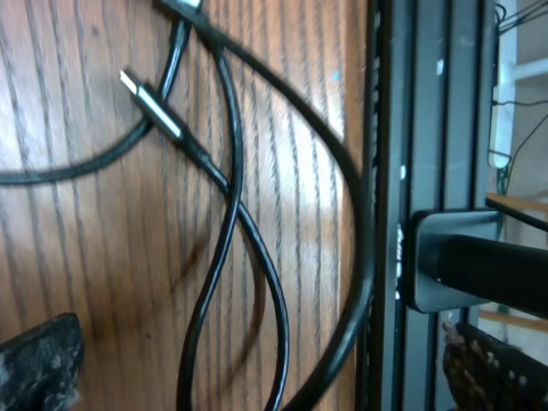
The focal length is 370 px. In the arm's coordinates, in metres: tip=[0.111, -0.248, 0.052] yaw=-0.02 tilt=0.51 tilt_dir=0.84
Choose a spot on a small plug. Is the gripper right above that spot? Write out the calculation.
Small plug: at (155, 109)
Going straight down, the gripper lands at: (217, 278)
Gap right in the picture ≈ -0.023 m
Gap up in the picture ≈ 0.066 m
Picture right, in the arm's axes = (cos(yaw), sin(yaw)) = (cos(-0.02), sin(-0.02)) = (1.000, -0.020)
Picture up, in the arm's axes = (-sin(yaw), cos(yaw)) = (0.020, 1.000)
Move = gap right × picture right + gap up × picture up = -0.023 × (1.000, -0.020) + 0.066 × (0.020, 1.000) = (-0.022, 0.066) m
Target = tip + move = (0.111, -0.248) + (-0.022, 0.066) = (0.089, -0.182) m
Distance to move = √((-0.022)² + 0.066²) = 0.070 m
Lined up (within 0.02 m)? 0.070 ≥ 0.02, so no
